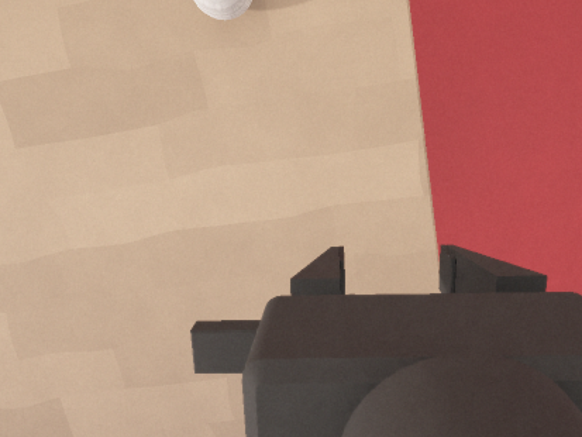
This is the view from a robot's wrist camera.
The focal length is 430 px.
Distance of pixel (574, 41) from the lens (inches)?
33.5 inches or so.
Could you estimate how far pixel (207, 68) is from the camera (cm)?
It's 30.5 centimetres away.
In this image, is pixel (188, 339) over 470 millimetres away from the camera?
no
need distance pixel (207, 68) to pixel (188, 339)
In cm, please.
My estimate is 21.4 centimetres.
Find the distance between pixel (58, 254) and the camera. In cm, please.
Roughly 35.6 centimetres from the viewpoint.
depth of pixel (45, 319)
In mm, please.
It's 374 millimetres away.
